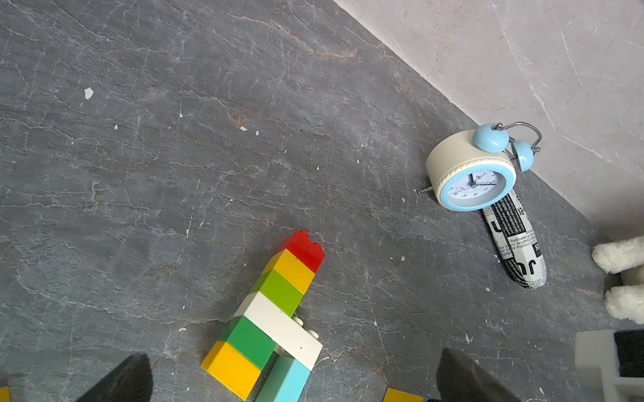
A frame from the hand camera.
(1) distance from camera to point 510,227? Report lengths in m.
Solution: Approx. 0.414 m
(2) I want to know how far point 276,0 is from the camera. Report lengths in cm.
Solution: Approx. 38.7 cm
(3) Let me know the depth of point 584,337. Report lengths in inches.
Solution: Approx. 7.6 in
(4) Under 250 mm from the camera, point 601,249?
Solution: No
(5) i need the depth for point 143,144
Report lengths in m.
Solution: Approx. 0.240 m
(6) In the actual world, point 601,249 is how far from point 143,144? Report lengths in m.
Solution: Approx. 0.718 m
